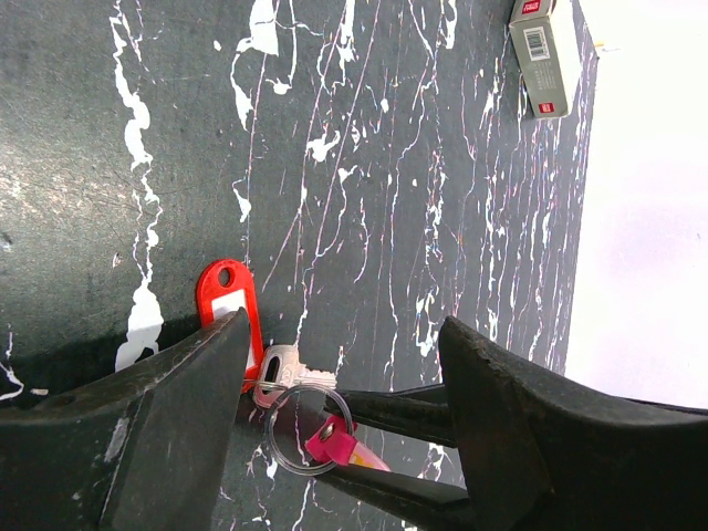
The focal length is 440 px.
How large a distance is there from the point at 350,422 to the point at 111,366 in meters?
0.08

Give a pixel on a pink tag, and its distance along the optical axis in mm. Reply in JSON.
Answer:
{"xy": [334, 446], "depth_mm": 147}

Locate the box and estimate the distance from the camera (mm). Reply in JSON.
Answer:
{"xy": [544, 56], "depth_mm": 356}

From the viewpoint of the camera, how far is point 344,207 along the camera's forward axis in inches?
7.69

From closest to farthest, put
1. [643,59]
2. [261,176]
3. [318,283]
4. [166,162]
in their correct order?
[166,162] < [261,176] < [318,283] < [643,59]

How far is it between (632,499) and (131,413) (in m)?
0.07

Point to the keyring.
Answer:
(308,433)

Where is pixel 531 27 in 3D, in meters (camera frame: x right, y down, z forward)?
(0.145, -0.189, 0.336)

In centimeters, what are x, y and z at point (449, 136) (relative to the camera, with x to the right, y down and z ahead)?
(6.6, -8.4, 27.6)

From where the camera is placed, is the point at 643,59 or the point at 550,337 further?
the point at 643,59

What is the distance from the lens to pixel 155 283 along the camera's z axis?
12.7 cm

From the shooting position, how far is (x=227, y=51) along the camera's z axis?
0.14m

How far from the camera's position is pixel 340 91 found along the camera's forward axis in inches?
7.31

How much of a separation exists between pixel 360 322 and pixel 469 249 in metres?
0.14

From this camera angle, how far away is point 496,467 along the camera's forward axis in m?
0.09

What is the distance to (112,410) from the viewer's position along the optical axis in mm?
68

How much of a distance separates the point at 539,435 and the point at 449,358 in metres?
0.06

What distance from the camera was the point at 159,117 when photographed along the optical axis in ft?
0.40

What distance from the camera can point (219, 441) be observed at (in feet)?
0.39

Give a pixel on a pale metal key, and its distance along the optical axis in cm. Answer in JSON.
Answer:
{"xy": [290, 375], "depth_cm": 17.1}

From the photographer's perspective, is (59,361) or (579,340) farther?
(579,340)
